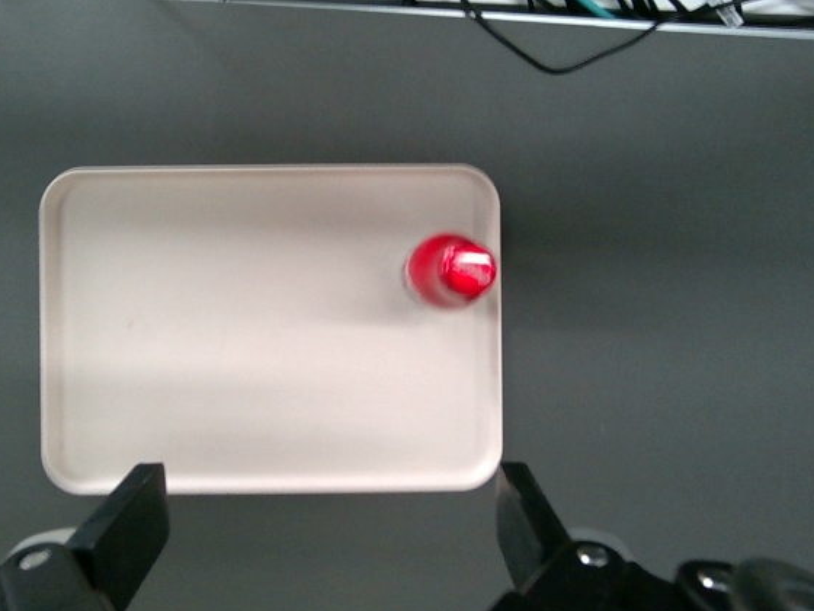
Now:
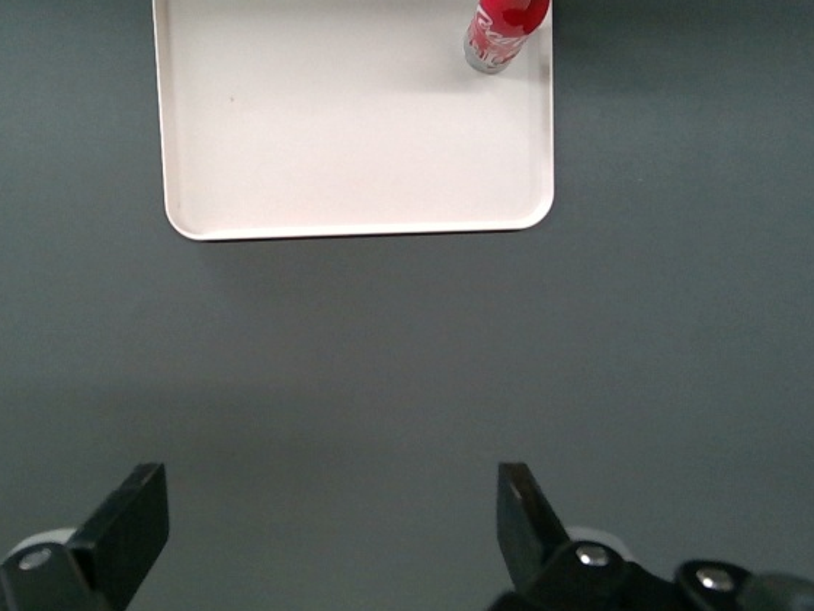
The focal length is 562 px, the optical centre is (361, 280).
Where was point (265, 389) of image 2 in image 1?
out of view
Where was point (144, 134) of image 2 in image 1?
[25, 362]
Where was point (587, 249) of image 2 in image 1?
hidden
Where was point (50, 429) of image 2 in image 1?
out of view
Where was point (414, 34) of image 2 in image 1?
[344, 257]
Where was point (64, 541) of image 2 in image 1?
on the gripper
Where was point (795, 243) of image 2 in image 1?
[780, 503]
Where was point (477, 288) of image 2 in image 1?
[414, 549]
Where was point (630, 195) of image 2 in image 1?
[590, 445]
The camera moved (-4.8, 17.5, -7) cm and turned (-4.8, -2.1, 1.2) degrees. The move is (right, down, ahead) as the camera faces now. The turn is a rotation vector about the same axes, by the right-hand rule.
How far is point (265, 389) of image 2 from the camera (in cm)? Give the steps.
In image 1: out of view, so can't triangulate
Depth ≈ 56.2 cm
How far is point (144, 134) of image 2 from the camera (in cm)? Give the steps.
In image 1: (25, 362)
Lens distortion: small
Corrected for the turn = (25, 362) rotated by (4.8, 2.1, -1.2) degrees = (56, 320)
Parallax in y = 320 - 134 = 186 px
Pixels from centre = 320 - 280 = 40 px
Depth = (focal length * move down - pixels from centre * move ahead) / parallax = (562 * 17.5 - 40 * (-7)) / 186 = (9835 - (-280)) / 186 = 10115 / 186 = 54.4 cm
